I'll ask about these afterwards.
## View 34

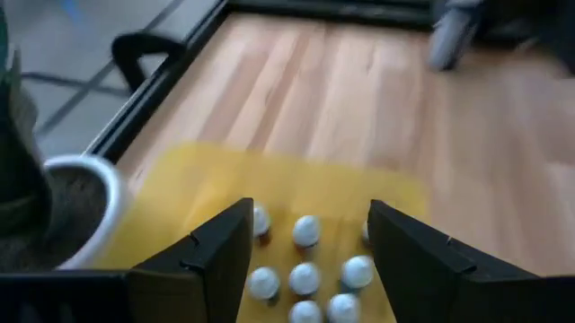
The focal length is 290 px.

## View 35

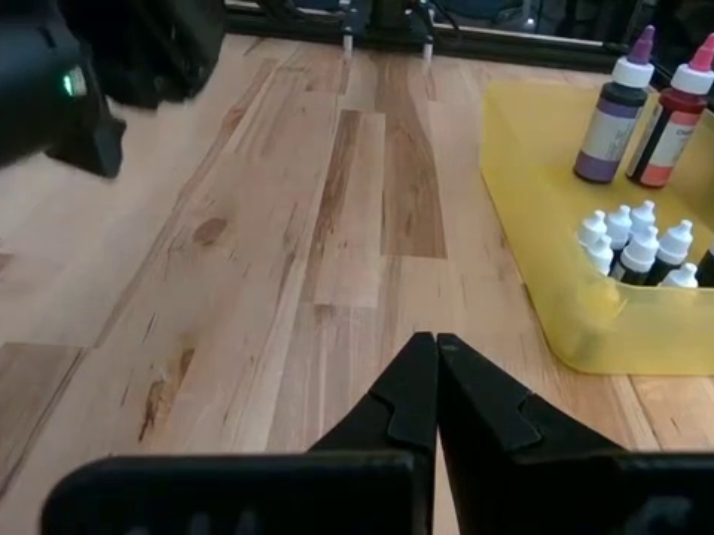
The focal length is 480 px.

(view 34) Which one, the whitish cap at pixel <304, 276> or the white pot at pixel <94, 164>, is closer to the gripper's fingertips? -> the whitish cap
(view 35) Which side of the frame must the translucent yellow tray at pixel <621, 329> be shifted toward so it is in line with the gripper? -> left
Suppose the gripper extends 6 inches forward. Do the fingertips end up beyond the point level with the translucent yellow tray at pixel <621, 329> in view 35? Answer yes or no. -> yes
